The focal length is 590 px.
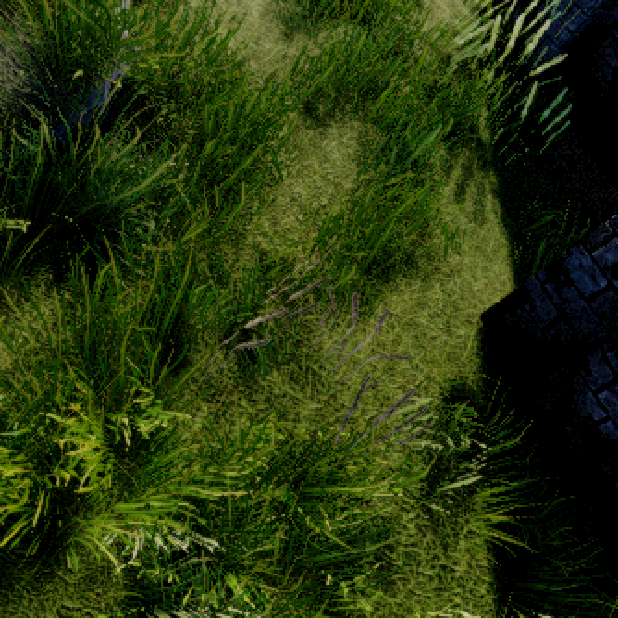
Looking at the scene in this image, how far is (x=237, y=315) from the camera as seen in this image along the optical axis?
3.14 m

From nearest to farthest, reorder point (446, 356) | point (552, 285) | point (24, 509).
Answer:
point (24, 509) → point (552, 285) → point (446, 356)

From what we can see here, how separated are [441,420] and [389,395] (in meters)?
0.36

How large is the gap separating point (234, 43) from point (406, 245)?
209 centimetres

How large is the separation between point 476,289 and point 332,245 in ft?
3.94

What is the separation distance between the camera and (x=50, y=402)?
2.58 m

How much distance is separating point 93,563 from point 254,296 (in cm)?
165

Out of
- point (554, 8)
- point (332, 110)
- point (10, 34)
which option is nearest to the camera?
point (10, 34)

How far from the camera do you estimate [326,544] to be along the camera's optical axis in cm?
275

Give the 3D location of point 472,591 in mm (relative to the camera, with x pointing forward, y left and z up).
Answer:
(3184, -863, -1489)

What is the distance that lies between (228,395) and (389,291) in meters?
1.24

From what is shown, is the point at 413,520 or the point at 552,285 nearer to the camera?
the point at 413,520

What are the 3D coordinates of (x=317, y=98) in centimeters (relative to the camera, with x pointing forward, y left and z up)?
(470, -6, 168)

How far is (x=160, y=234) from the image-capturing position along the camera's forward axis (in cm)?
325

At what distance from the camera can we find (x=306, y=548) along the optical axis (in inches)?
110

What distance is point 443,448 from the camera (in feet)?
11.6

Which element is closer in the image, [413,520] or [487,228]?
[413,520]

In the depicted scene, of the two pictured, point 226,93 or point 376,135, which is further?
point 376,135

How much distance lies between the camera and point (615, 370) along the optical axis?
325 cm

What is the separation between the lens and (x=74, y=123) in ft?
10.6

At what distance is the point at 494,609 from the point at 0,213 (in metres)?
3.35

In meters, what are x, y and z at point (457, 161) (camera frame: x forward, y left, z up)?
(5.06, -1.27, 1.26)

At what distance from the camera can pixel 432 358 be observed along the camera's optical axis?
3860mm
